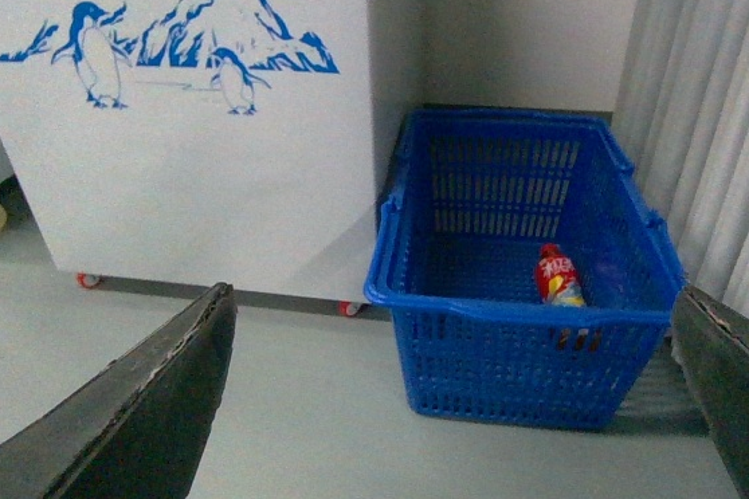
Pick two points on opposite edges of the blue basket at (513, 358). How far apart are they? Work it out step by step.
Physical size: about 31.9 cm
Opposite edges: (374, 252), (681, 283)
Apparent size = sqrt((681 - 374)^2 + (283 - 252)^2) = 309 px
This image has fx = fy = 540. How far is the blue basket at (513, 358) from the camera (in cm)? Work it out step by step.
Distance from the camera = focal length * physical size / apparent size = 540 * 31.9 / 309 = 55.7 cm
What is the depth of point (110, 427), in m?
0.066
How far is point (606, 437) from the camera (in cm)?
68.2
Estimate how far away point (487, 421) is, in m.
0.704
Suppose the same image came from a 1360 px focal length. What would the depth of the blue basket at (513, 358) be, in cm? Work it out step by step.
Distance from the camera = focal length * physical size / apparent size = 1360 * 31.9 / 309 = 140.4 cm
